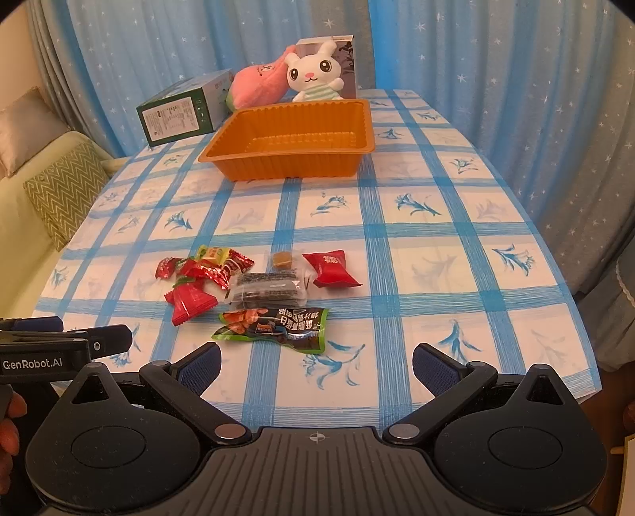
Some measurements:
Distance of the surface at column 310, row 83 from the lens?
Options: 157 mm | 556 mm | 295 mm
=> 556 mm
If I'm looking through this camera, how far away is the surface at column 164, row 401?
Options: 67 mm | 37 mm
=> 67 mm
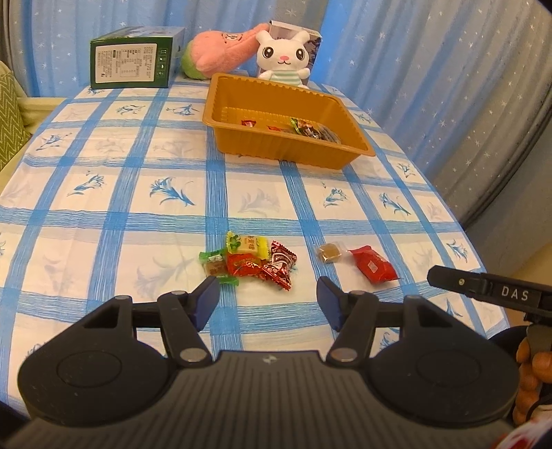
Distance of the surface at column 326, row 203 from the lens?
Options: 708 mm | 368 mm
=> 368 mm
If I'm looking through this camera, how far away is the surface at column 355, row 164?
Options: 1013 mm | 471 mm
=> 471 mm
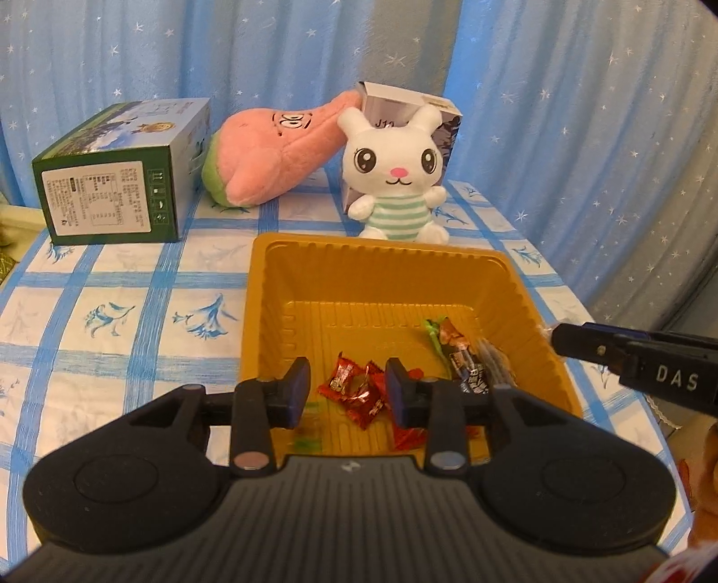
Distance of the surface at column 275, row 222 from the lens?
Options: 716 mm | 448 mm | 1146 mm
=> 448 mm
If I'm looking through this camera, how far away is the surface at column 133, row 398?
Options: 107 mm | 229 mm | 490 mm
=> 229 mm
